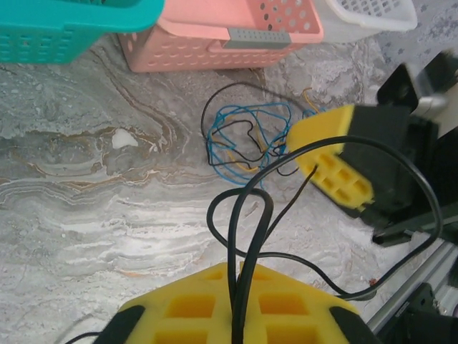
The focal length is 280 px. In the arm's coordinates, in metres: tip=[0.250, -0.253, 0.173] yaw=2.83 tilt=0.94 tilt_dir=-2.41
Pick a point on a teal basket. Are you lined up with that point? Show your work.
Teal basket: pixel (41, 31)
Spot straight below the gripper: (120, 270)
Offset right in the picture: about -0.074 m
Offset up in the picture: about 0.110 m
Picture right, in the arm's axes = (cos(yaw), sin(yaw)) = (cos(2.83), sin(2.83)) = (-0.952, 0.307)
Picture up, in the arm's axes = (-sin(yaw), cos(yaw)) = (-0.307, -0.952)
Move = offset right * picture right + offset up * picture up = -0.074 * (-0.952, 0.307) + 0.110 * (-0.307, -0.952) = (0.037, -0.127) m
New position = tip + move = (0.250, -0.253) + (0.037, -0.127) = (0.287, -0.380) m
Distance to move = sqrt(0.037^2 + (-0.127)^2) = 0.132 m
Lined up (within 0.02 m)? 0.132 >= 0.02, so no
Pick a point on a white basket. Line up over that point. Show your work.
White basket: pixel (348, 21)
Spot straight below the gripper: (120, 270)
Offset right in the picture: about 0.189 m
Offset up in the picture: about 0.267 m
Picture right, in the arm's axes = (cos(yaw), sin(yaw)) = (cos(2.83), sin(2.83)) = (-0.952, 0.307)
Picture up, in the arm's axes = (-sin(yaw), cos(yaw)) = (-0.307, -0.952)
Move = offset right * picture right + offset up * picture up = 0.189 * (-0.952, 0.307) + 0.267 * (-0.307, -0.952) = (-0.262, -0.196) m
New position = tip + move = (0.250, -0.253) + (-0.262, -0.196) = (-0.012, -0.449) m
Distance to move = sqrt((-0.262)^2 + (-0.196)^2) = 0.327 m
Already lined up (within 0.02 m)? 0.327 >= 0.02, so no
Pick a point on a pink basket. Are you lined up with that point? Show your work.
Pink basket: pixel (197, 34)
Spot straight below the gripper: (120, 270)
Offset right in the picture: about 0.014 m
Offset up in the picture: about 0.167 m
Picture right, in the arm's axes = (cos(yaw), sin(yaw)) = (cos(2.83), sin(2.83)) = (-0.952, 0.307)
Picture up, in the arm's axes = (-sin(yaw), cos(yaw)) = (-0.307, -0.952)
Move = offset right * picture right + offset up * picture up = 0.014 * (-0.952, 0.307) + 0.167 * (-0.307, -0.952) = (-0.065, -0.155) m
New position = tip + move = (0.250, -0.253) + (-0.065, -0.155) = (0.185, -0.408) m
Distance to move = sqrt((-0.065)^2 + (-0.155)^2) = 0.168 m
Lined up (within 0.02 m)? 0.168 >= 0.02, so no
